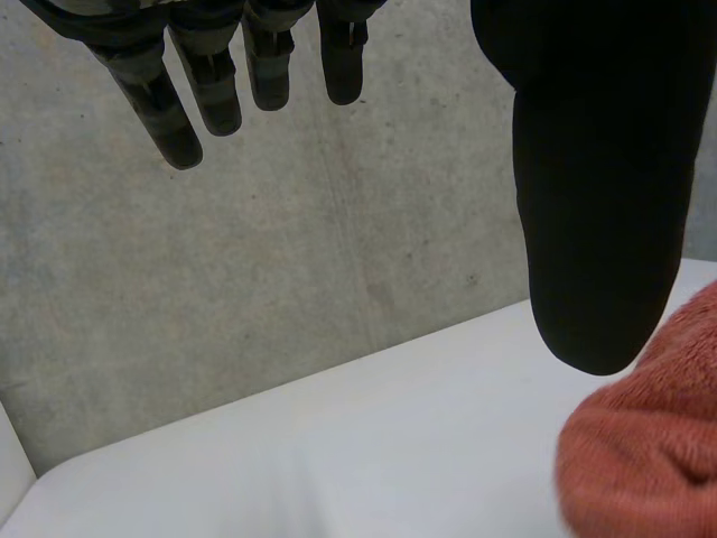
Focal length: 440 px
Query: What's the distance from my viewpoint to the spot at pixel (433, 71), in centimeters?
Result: Approximately 74.0 cm.
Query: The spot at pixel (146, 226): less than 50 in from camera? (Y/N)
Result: Y.
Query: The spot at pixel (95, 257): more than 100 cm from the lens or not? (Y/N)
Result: N.
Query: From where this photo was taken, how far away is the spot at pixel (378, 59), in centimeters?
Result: It's about 71.2 cm away.
